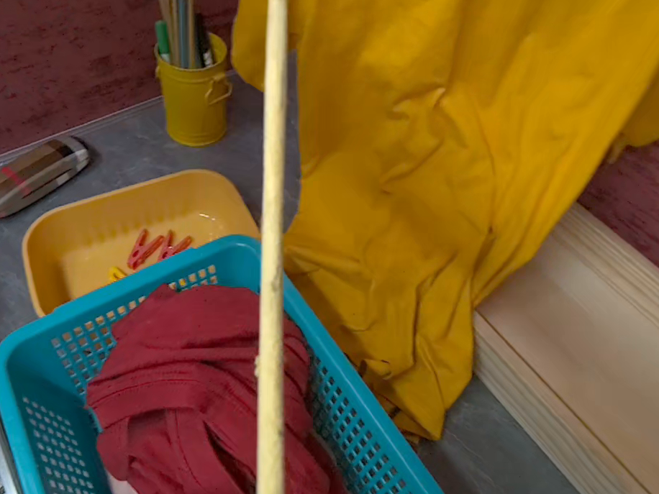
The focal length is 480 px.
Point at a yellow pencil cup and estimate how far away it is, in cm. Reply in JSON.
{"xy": [198, 90], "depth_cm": 64.9}
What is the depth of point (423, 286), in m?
0.525
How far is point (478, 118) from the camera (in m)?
0.529
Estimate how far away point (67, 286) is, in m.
0.570
